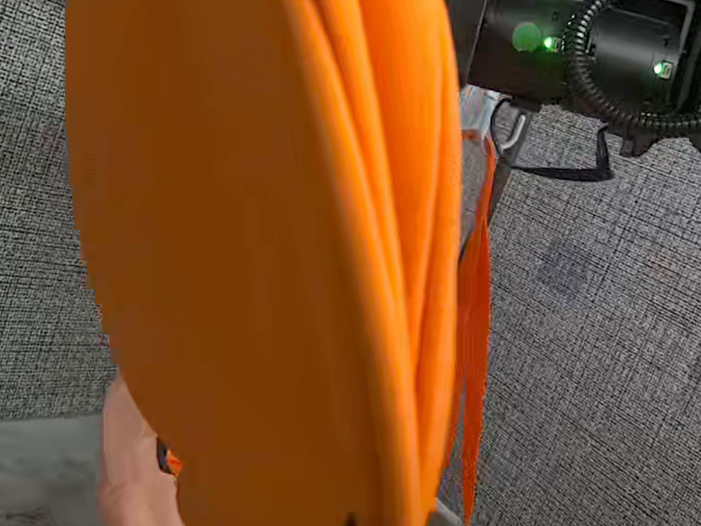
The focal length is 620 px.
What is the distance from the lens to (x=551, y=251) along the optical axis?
0.87m

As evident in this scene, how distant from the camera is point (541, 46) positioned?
30.5cm

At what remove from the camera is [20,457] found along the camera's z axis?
64.6cm

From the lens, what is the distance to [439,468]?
84 mm

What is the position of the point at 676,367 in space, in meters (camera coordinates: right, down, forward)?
(0.398, 0.116, 0.756)

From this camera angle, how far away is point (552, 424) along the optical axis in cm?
85.5

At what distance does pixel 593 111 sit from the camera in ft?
1.01

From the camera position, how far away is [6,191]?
0.63m

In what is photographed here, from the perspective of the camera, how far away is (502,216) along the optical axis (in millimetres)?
927

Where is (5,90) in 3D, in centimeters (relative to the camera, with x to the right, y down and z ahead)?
(-32.5, -15.5, 59.2)

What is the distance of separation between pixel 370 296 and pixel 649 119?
0.922ft

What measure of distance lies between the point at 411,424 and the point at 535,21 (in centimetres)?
27.9

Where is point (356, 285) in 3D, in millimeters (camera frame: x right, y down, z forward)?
(1, 2, 71)

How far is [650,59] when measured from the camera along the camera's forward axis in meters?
0.30

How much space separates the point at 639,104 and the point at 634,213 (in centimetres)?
54.1
